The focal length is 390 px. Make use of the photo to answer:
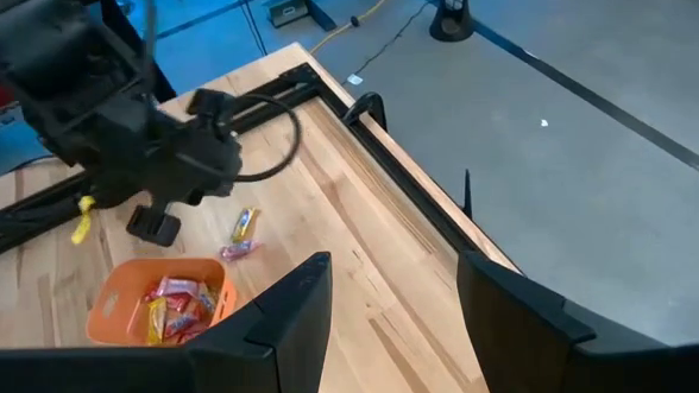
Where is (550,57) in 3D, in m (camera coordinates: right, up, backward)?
(1.052, 0.726, -1.974)

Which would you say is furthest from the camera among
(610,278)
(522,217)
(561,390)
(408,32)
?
(408,32)

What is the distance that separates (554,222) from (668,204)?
1.431 feet

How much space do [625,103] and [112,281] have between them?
2076mm

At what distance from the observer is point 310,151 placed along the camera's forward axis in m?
0.63

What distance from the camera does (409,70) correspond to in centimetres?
206.7

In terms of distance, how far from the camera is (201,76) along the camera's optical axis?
2.21 m

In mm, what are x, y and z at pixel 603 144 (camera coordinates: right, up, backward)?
(1095, 226, -1618)

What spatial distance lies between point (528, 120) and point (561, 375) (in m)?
1.91

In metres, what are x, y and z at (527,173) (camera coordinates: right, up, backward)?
(0.745, 0.095, -1.588)

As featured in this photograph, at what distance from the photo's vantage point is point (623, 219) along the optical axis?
4.629 ft

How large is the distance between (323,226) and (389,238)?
0.09 meters

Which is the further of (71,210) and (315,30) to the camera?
(315,30)

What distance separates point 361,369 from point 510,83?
184.2 cm

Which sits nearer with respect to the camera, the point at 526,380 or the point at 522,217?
the point at 526,380

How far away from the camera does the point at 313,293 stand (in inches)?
3.11

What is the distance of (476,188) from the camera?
62.57 inches

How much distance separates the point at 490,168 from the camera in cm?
163.2

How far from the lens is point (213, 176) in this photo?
0.34 metres

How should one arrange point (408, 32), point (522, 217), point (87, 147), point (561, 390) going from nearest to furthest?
point (561, 390)
point (87, 147)
point (522, 217)
point (408, 32)

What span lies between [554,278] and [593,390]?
1.48 metres

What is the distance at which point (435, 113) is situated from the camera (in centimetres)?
185.8

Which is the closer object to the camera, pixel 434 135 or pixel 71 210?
pixel 71 210
